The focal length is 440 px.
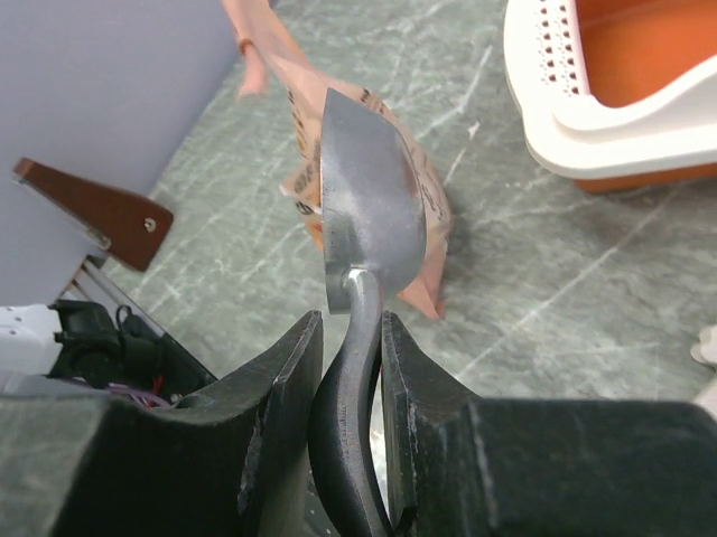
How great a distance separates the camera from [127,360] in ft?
1.783

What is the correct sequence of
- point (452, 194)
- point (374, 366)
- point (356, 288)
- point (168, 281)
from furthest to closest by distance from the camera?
1. point (168, 281)
2. point (452, 194)
3. point (356, 288)
4. point (374, 366)

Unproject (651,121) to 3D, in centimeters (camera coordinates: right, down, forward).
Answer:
(20.1, -10.2, 30.7)

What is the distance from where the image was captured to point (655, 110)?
0.987ft

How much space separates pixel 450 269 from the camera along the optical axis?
0.469 meters

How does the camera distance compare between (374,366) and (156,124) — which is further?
(156,124)

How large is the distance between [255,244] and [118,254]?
0.228 m

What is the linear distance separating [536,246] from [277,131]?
430mm

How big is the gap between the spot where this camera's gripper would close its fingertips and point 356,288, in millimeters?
11

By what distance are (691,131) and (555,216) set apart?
149 mm

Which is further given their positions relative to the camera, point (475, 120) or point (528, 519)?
point (475, 120)

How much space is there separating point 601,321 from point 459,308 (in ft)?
0.422

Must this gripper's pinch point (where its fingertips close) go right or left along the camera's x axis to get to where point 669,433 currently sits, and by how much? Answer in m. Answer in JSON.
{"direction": "right", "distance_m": 0.028}

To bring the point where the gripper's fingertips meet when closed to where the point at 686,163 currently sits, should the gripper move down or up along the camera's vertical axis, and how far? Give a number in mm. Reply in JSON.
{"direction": "up", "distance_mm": 91}

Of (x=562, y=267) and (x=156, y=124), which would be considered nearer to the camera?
(x=562, y=267)

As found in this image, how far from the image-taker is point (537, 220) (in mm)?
447

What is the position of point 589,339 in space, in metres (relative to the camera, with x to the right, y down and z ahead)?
(0.197, 0.065, 0.387)

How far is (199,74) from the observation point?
801mm

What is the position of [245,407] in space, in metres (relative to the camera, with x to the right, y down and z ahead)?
(-0.018, 0.021, 0.066)

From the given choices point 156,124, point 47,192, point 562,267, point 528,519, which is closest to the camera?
point 528,519

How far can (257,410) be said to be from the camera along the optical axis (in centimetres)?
6.9

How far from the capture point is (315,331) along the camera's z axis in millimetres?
127

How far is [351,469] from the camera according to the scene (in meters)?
0.105

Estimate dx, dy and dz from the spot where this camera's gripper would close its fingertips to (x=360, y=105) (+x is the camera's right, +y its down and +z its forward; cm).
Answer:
(0.3, -8.4, 3.1)

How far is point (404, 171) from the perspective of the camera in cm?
17.1

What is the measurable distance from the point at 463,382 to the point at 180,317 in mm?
411

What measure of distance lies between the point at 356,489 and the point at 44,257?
0.824m
